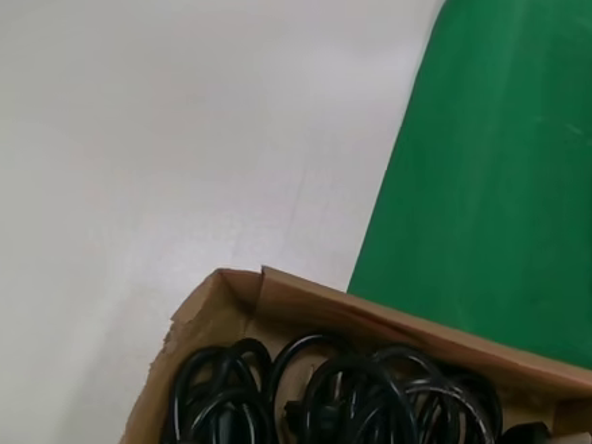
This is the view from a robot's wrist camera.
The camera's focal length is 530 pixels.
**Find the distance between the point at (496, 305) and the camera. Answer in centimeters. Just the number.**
29.9

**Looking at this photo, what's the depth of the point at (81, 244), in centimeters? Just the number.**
29.8

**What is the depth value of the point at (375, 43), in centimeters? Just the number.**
38.3

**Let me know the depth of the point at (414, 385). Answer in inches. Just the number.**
8.9

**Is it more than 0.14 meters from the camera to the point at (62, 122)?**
Yes.

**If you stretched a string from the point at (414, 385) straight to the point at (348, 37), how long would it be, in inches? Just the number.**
10.2

